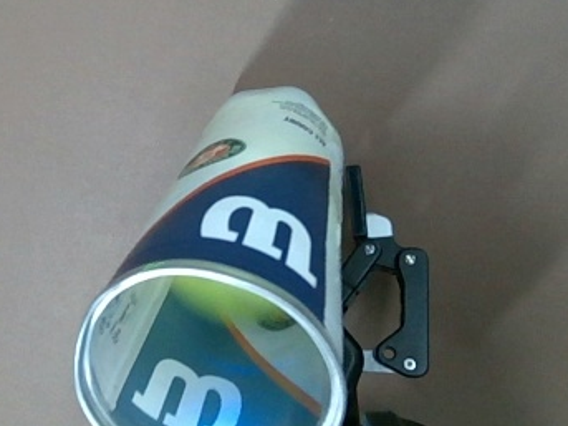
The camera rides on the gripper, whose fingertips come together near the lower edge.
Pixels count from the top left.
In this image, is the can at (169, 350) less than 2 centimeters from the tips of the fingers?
no
